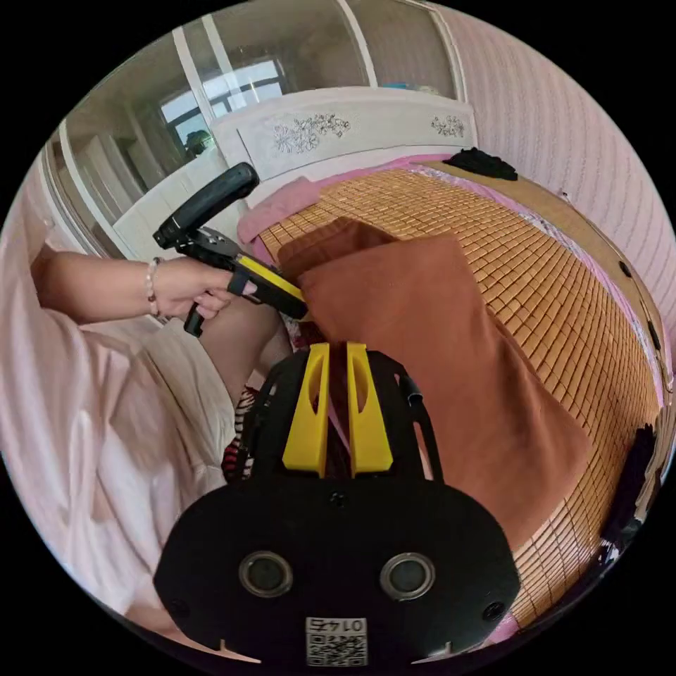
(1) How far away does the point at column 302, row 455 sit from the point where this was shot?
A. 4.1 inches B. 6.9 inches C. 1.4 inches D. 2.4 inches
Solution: D
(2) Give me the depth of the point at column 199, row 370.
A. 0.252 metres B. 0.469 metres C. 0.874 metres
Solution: A
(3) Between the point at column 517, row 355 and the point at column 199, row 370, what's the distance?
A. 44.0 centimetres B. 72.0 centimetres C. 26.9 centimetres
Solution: A
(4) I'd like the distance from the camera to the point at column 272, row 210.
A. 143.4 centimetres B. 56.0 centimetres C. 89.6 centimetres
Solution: B
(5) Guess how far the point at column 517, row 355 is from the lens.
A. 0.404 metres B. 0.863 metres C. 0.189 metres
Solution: C
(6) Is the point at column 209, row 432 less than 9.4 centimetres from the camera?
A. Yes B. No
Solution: B
